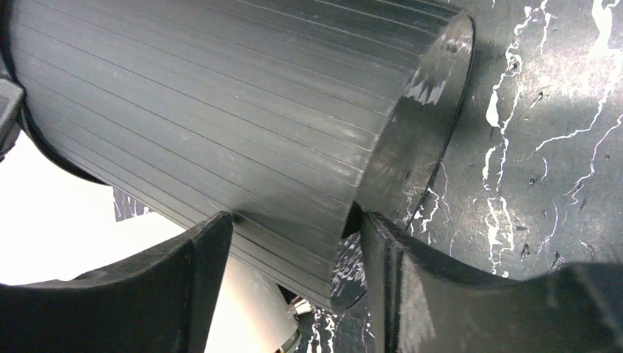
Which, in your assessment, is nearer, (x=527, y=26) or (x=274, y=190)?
(x=274, y=190)

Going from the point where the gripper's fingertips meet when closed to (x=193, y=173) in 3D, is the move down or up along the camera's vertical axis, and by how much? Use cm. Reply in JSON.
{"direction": "up", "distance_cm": 2.0}

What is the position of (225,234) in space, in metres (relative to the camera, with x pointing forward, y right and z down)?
(0.135, -0.037, 0.023)

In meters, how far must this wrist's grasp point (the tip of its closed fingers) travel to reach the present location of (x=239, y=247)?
0.03

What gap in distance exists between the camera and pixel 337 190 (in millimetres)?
120

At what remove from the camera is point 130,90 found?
160mm

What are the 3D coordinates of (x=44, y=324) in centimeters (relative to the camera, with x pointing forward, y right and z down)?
(4.6, -3.9, 2.1)

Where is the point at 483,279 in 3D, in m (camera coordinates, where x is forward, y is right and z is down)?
(0.068, 0.037, 0.022)

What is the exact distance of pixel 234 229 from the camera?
15.2cm

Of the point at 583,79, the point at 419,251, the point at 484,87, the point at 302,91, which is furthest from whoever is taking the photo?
the point at 484,87

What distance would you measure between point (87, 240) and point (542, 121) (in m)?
0.89

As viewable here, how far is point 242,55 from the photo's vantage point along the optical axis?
0.427 ft

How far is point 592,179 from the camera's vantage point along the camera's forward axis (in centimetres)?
21.8

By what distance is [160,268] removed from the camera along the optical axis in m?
0.08

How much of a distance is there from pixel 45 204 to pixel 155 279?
31.56 inches

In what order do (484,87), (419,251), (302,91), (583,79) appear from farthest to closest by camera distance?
(484,87), (583,79), (302,91), (419,251)

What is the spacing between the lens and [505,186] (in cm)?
25.1

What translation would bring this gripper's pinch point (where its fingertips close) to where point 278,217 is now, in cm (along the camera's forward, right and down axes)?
(-1.4, -0.6, -0.1)

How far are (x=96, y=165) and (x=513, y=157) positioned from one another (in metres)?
0.30

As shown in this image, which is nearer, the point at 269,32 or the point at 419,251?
the point at 419,251

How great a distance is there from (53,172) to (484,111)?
81.1 centimetres

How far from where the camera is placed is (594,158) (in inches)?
8.48

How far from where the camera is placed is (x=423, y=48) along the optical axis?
0.11 meters

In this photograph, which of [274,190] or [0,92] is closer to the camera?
[274,190]

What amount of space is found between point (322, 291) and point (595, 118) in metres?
0.22

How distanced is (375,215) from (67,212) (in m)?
0.81

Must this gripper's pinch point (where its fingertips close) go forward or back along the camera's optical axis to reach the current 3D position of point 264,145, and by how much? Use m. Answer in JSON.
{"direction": "back", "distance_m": 0.020}
